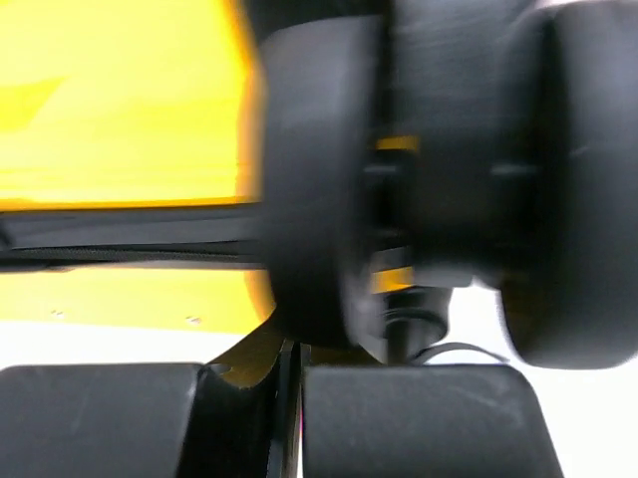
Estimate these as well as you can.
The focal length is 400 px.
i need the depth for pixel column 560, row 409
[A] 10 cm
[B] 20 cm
[B] 20 cm

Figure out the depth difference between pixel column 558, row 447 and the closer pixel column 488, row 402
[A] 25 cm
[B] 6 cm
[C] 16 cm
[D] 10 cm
[C] 16 cm

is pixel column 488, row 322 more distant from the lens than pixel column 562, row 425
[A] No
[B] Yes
[B] Yes

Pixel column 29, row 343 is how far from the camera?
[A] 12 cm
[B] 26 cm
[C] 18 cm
[B] 26 cm

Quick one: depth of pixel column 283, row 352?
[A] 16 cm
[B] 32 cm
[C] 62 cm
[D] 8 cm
[D] 8 cm

